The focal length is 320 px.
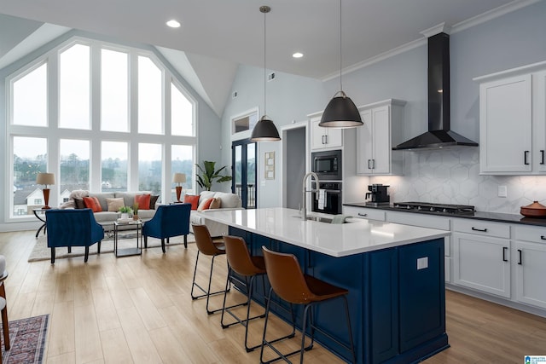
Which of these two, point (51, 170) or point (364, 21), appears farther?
point (51, 170)

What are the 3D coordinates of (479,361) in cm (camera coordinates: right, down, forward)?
(144, 125, 225)

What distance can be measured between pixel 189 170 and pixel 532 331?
29.3ft

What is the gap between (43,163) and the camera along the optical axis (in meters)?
8.17

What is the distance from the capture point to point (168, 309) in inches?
124

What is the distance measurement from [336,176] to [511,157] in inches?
88.5

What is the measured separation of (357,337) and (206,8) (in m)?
3.41

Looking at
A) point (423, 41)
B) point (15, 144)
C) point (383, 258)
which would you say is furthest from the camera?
point (15, 144)

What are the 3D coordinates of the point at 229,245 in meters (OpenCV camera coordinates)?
(-0.36, 0.52, 2.66)

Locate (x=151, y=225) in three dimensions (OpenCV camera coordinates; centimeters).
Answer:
(-210, 75, 558)

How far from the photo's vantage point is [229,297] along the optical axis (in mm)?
3469

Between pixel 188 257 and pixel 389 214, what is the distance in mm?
3175

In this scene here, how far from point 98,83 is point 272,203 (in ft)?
18.9

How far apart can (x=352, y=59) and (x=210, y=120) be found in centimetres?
610

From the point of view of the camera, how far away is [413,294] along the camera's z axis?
2266 millimetres

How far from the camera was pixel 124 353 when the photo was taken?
93.4 inches

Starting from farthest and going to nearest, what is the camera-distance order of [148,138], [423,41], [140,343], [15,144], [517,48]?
1. [148,138]
2. [15,144]
3. [423,41]
4. [517,48]
5. [140,343]

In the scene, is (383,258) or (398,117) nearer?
(383,258)

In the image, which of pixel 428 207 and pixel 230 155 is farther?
pixel 230 155

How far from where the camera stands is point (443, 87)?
3.92 metres

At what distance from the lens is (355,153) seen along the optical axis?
4926 mm

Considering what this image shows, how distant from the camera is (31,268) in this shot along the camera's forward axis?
459cm

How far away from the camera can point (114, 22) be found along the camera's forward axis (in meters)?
3.80
